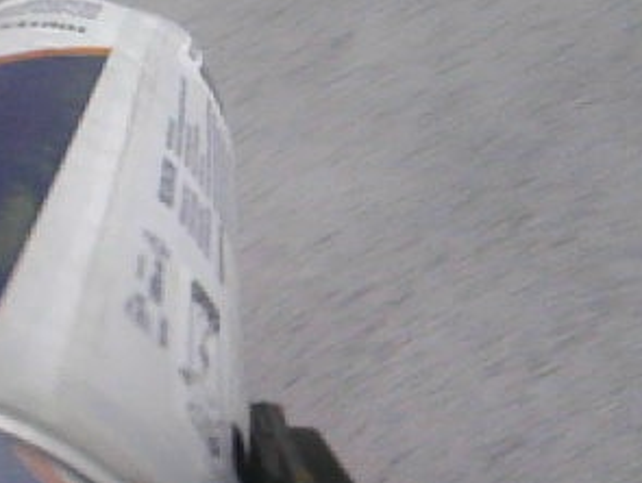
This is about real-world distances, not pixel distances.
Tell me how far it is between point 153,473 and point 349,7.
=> About 0.332 metres.
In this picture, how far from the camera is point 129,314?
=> About 0.103 metres.
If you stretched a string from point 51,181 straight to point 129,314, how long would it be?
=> About 0.020 metres.
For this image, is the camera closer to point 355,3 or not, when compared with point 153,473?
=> Nope.
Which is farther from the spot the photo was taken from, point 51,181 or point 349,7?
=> Point 349,7.
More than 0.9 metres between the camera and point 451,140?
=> Nope.
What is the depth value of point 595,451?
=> About 0.342 metres.
